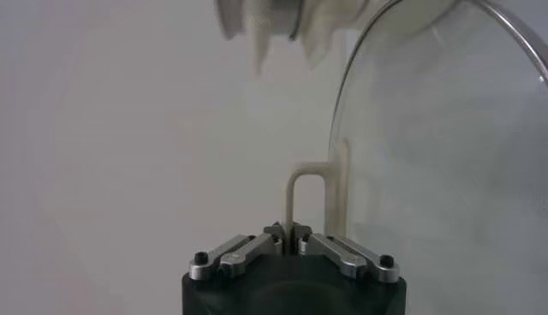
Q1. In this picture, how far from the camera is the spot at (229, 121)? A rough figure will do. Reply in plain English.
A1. 600mm or so.

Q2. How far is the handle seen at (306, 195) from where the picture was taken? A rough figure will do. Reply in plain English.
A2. Maybe 619mm.

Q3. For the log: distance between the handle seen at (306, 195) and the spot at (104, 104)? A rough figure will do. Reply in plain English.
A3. Roughly 474mm in a straight line.

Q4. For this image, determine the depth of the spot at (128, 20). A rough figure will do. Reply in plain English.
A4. 575mm.

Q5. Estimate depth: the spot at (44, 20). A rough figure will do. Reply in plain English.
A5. Somewhere near 568mm.

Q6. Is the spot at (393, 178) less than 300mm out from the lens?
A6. No.

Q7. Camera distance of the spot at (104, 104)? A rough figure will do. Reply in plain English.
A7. 593mm or so.

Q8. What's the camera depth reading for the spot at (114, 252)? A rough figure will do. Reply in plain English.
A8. 631mm.

